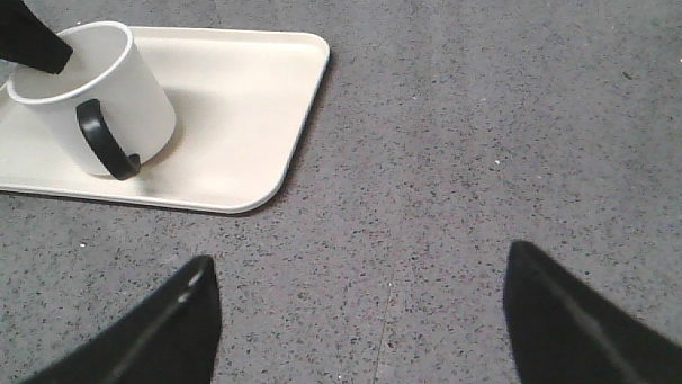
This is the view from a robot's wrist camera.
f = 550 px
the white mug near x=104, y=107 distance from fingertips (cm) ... 33.1
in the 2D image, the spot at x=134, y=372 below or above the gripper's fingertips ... below
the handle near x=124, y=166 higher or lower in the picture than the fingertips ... higher
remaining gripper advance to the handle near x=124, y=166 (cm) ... 25.1
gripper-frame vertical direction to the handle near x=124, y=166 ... down
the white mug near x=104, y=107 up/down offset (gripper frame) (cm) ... down by 4.5
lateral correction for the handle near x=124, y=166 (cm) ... left by 16.4
